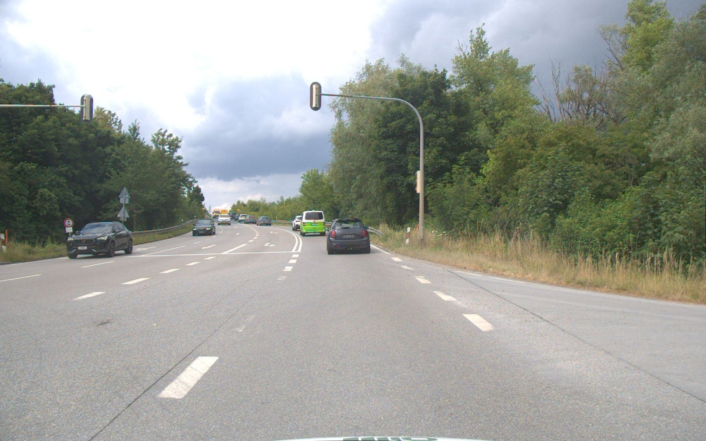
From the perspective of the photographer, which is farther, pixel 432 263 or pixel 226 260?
pixel 226 260

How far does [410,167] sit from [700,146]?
1792 cm

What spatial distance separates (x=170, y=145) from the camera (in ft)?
230

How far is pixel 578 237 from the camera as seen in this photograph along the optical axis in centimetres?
1632

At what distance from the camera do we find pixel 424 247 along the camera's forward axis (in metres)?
23.0

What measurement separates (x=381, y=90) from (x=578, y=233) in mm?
29017

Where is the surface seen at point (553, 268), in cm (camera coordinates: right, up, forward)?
(519, -129, 1578)

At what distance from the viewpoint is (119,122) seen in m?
71.9

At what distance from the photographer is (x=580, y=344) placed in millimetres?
7363

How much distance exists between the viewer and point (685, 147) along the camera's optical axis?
19125mm

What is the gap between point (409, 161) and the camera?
1474 inches

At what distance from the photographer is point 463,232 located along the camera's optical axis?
23.8 m

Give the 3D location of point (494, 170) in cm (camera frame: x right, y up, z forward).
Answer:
(711, 231, 3102)

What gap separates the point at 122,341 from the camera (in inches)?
291

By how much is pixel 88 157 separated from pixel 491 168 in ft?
127

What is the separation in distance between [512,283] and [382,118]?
24.3 meters

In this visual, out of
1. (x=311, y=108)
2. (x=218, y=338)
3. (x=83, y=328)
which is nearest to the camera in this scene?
(x=218, y=338)

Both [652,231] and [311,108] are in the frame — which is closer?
[652,231]

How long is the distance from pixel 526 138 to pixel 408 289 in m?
25.7

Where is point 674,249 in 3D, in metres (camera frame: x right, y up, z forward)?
(7.73, -0.77, 14.51)

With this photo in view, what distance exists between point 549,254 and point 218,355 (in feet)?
42.5

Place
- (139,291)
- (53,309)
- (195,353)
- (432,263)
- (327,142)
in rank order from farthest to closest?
1. (327,142)
2. (432,263)
3. (139,291)
4. (53,309)
5. (195,353)

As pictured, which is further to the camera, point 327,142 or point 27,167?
point 327,142
